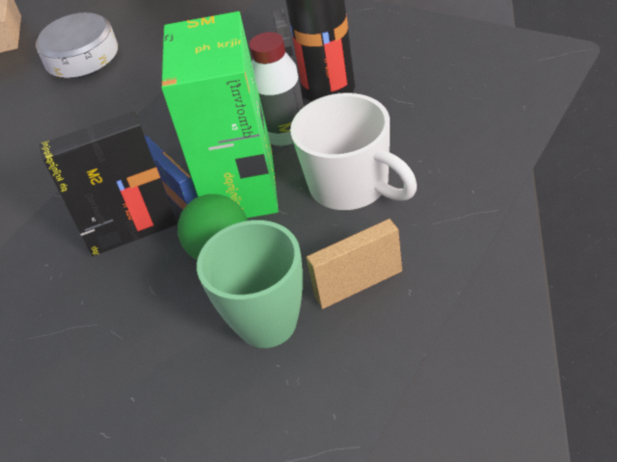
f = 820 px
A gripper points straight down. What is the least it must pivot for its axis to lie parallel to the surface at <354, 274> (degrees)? 0
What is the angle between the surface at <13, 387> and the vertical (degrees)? 90
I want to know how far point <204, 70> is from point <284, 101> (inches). 5.4
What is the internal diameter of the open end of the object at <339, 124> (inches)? 3.0
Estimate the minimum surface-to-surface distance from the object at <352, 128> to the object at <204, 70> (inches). 0.9
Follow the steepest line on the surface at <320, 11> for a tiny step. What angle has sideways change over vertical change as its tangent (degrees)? 0
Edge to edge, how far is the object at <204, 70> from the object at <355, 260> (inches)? 4.0
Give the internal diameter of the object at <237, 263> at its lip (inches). 2.6
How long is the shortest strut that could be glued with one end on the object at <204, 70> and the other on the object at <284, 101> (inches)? 0.3
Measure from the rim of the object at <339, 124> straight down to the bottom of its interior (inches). 2.5
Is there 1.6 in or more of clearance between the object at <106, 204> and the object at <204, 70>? no
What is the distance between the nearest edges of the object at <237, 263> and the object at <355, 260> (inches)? 0.3
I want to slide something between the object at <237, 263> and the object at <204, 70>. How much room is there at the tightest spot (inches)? 3.2
